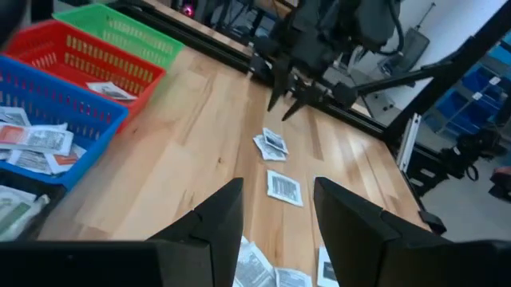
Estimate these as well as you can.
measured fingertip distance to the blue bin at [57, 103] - 27.8 centimetres.
